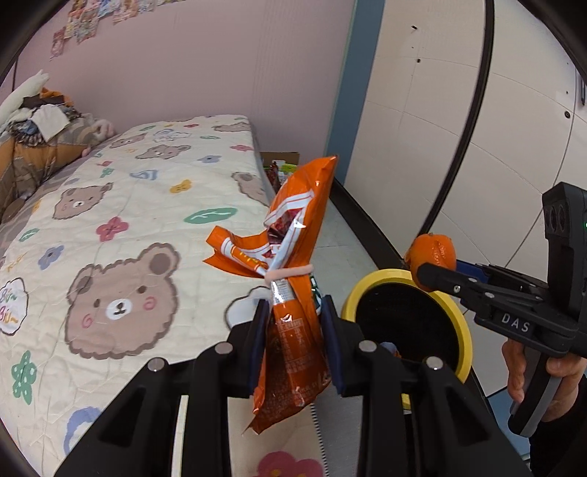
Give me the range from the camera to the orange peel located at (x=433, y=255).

~16.1 centimeters

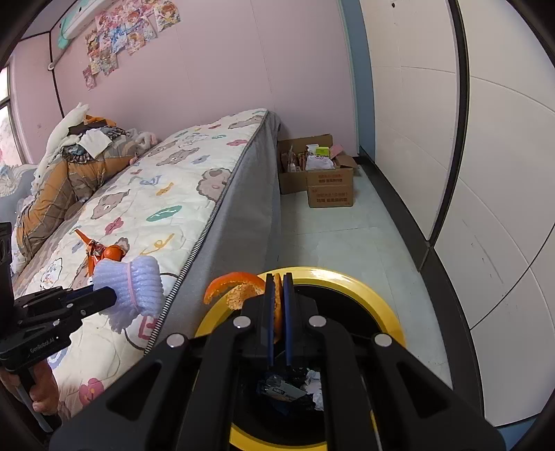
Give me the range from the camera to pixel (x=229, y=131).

~102.1 centimeters

